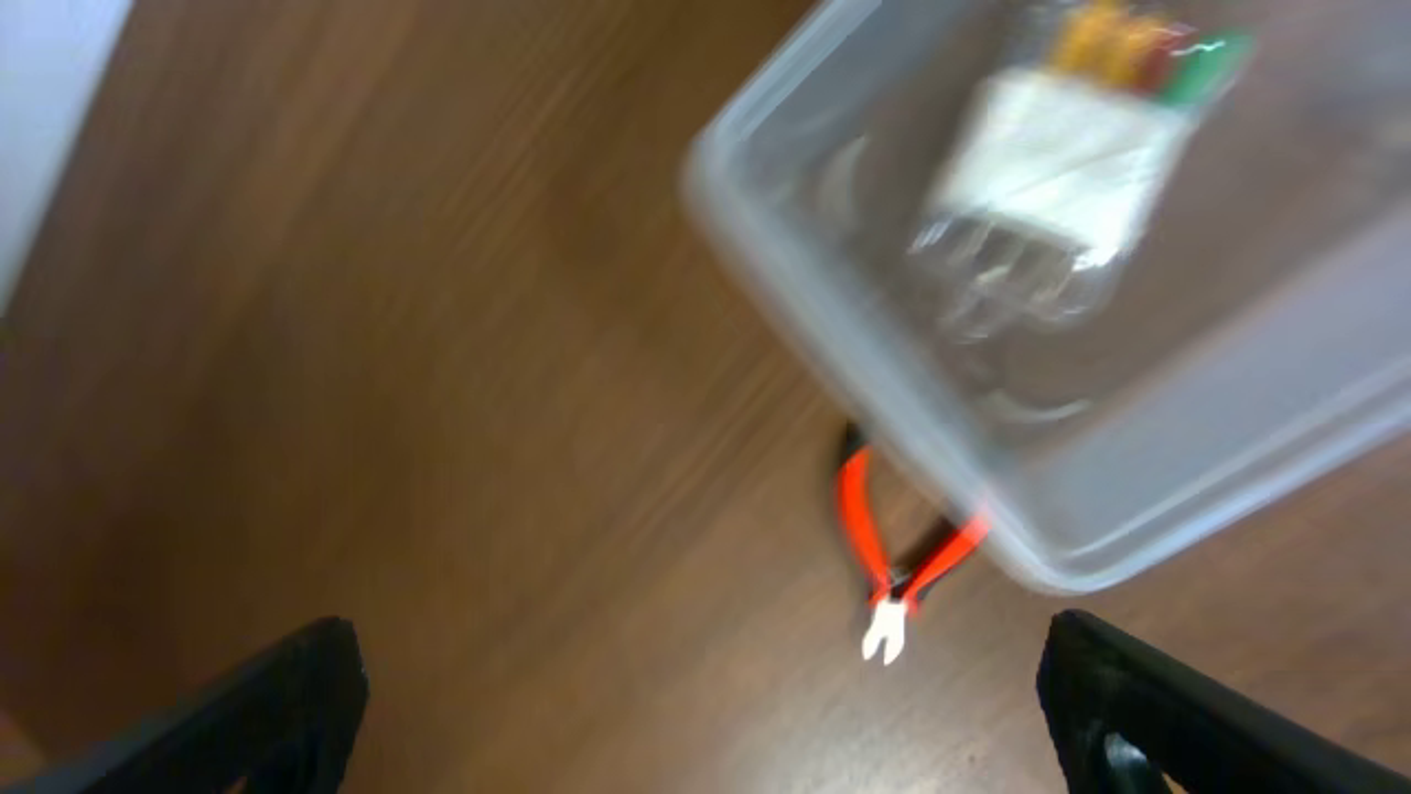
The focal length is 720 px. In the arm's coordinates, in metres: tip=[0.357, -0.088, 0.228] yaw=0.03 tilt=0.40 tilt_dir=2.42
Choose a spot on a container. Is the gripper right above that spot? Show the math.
Container: at (1118, 428)
Going straight down, the gripper lands at: (863, 380)
Gap right in the image ~ 0.105 m
Gap up in the image ~ -0.014 m
Image right, in the arm's axes = (cos(yaw), sin(yaw)) = (cos(0.03), sin(0.03)) = (1.000, 0.030)
Image up, in the arm's axes = (-sin(yaw), cos(yaw)) = (-0.030, 1.000)
Move = gap right * image right + gap up * image up = 0.105 * (1.000, 0.030) + (-0.014) * (-0.030, 1.000) = (0.105, -0.011) m
New position = tip + move = (0.357, -0.088) + (0.105, -0.011) = (0.462, -0.099) m
Distance to move = sqrt(0.105**2 + (-0.011)**2) = 0.106 m
Lined up (within 0.02 m)? 0.106 >= 0.02, so no
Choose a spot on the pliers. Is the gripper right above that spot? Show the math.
Pliers: at (898, 585)
Going straight down, the gripper lands at: (863, 380)
Gap right in the image ~ 0.020 m
Gap up in the image ~ -0.096 m
Image right, in the arm's axes = (cos(yaw), sin(yaw)) = (cos(0.03), sin(0.03)) = (1.000, 0.030)
Image up, in the arm's axes = (-sin(yaw), cos(yaw)) = (-0.030, 1.000)
Move = gap right * image right + gap up * image up = 0.020 * (1.000, 0.030) + (-0.096) * (-0.030, 1.000) = (0.023, -0.095) m
New position = tip + move = (0.357, -0.088) + (0.023, -0.095) = (0.380, -0.183) m
Distance to move = sqrt(0.023**2 + (-0.095)**2) = 0.098 m
Lined up (within 0.02 m)? 0.098 >= 0.02, so no
